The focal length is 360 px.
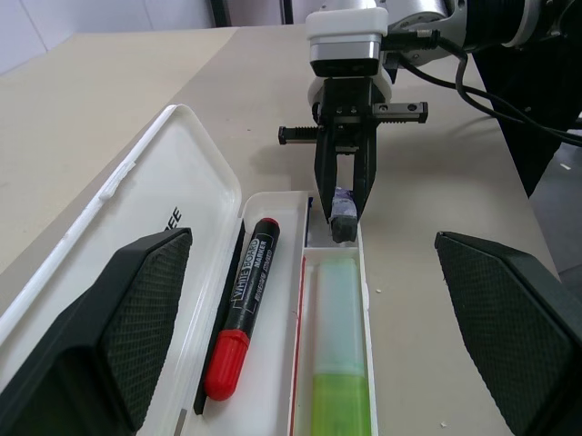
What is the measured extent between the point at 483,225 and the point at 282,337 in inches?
6.63

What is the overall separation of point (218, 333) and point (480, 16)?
315mm

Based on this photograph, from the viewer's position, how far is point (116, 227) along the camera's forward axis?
16.7 centimetres

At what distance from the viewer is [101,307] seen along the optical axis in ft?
0.201

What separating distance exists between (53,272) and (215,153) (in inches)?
6.13

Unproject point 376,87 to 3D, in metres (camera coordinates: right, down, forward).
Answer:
(0.062, -0.096, 0.261)

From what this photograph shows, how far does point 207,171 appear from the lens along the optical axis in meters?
0.263

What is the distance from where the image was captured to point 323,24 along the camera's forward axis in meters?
0.211

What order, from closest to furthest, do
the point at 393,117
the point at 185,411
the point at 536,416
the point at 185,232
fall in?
the point at 536,416 < the point at 185,232 < the point at 185,411 < the point at 393,117

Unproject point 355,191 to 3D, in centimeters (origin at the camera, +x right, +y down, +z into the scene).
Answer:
(4.7, -2.0, 26.2)

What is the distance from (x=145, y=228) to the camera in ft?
0.619

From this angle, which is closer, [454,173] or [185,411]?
[185,411]

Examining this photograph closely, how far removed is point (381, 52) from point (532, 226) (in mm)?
166

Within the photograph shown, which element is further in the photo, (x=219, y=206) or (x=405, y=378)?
(x=219, y=206)

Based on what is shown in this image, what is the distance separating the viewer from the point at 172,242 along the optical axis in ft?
0.289

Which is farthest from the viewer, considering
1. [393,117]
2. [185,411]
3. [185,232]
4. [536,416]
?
[393,117]

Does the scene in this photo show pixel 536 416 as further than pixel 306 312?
No

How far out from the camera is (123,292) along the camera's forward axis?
0.211 feet

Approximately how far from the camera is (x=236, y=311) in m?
0.220

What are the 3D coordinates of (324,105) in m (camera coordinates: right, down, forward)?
(0.024, -0.081, 0.255)

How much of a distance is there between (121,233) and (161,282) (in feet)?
0.336

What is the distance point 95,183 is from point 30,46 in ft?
1.720

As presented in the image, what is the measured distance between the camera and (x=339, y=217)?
0.249m
